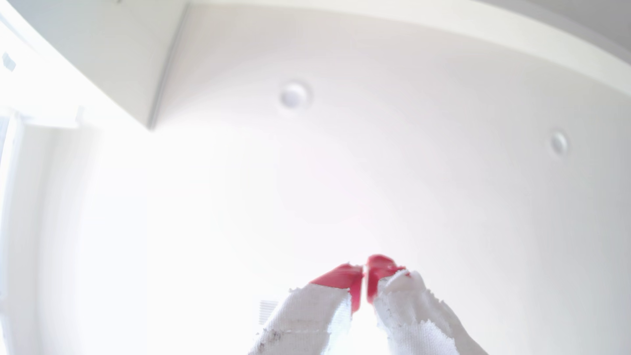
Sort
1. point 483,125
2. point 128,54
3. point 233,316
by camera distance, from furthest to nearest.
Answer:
point 483,125 → point 233,316 → point 128,54

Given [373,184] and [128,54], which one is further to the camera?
[373,184]

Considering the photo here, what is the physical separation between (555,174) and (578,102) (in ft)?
0.62

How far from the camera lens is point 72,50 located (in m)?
0.37

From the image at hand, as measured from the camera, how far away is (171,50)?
27.36 inches

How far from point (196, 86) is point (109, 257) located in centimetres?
35.9

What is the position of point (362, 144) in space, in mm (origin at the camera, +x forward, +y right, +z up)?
(676, 51, 69)

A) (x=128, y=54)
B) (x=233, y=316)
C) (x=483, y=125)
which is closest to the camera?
(x=128, y=54)

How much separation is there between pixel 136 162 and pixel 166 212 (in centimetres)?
11.3

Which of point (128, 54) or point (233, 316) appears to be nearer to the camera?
point (128, 54)

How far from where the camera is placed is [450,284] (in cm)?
64.4

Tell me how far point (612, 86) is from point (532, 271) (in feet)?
1.67

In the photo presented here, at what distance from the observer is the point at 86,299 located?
24.73 inches

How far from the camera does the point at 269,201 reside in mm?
659

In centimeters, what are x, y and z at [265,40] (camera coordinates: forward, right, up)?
(69.9, -12.2, 26.9)

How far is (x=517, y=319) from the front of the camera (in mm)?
636

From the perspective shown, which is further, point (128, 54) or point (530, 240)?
point (530, 240)

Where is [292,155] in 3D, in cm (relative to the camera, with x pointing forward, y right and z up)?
(67.1, -6.5, 4.9)

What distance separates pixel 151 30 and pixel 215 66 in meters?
0.15

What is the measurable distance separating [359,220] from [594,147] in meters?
0.54

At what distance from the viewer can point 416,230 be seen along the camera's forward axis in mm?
657

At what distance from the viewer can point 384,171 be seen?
67.0 centimetres

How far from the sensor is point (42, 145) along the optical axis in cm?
67.7
